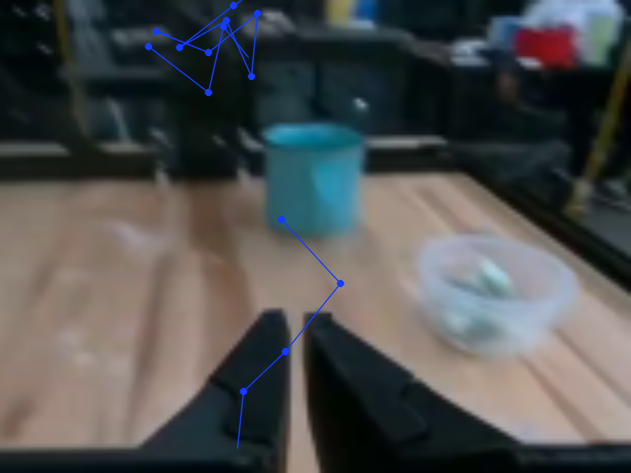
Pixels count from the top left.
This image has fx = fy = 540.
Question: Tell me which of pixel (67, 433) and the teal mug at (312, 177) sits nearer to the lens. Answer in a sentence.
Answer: Of the two, pixel (67, 433) and the teal mug at (312, 177), the one nearest the camera is pixel (67, 433).

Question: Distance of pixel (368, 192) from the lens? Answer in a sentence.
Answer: From the lens, pixel (368, 192) is about 27.4 in away.

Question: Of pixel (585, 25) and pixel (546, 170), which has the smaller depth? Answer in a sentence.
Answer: Comparing how far pixel (585, 25) and pixel (546, 170) are from the camera, the nearer is pixel (546, 170).

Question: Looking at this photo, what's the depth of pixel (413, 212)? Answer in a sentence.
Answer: The estimated depth of pixel (413, 212) from the camera is 25.0 in.

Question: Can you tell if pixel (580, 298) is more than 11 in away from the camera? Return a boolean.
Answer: true

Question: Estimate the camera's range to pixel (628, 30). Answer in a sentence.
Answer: Pixel (628, 30) lies at roughly 95.1 in from the camera.

